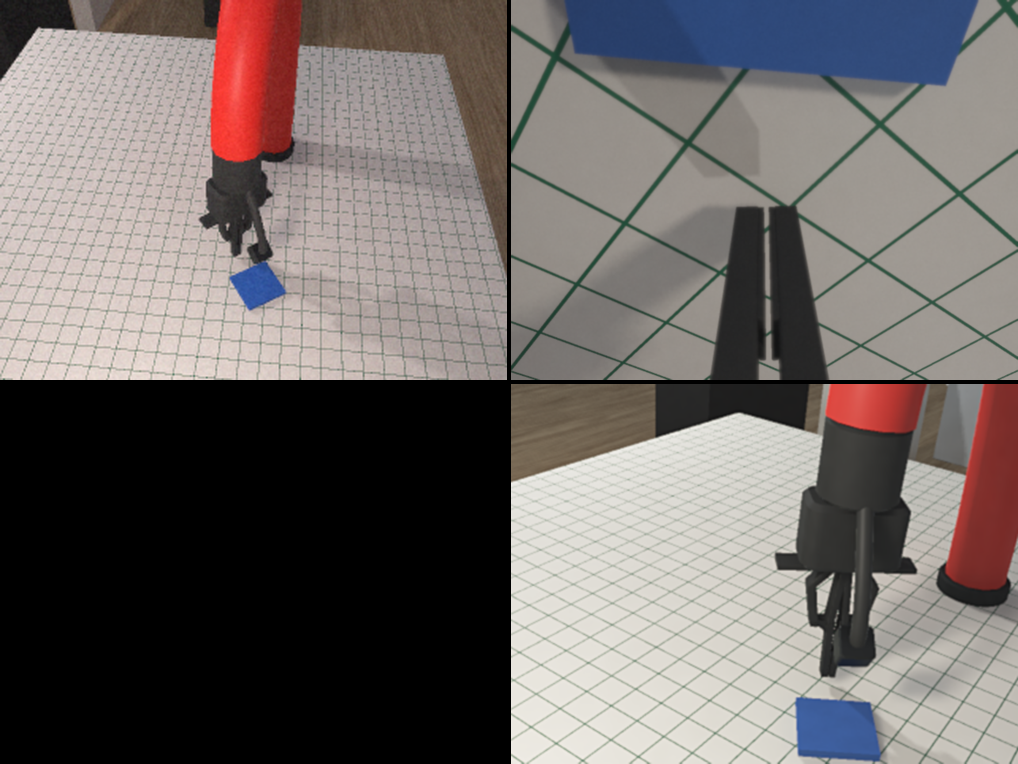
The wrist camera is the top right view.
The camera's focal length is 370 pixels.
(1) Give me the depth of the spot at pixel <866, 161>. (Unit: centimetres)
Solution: approx. 9 cm
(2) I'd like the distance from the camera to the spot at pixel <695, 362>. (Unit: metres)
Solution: approx. 0.14 m
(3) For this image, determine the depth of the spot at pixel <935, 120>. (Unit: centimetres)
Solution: approx. 9 cm
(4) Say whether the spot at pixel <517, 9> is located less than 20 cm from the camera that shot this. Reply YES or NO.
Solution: YES
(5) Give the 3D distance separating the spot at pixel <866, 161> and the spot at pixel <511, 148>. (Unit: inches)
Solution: approx. 3 in
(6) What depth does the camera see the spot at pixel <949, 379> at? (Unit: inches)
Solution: approx. 6 in
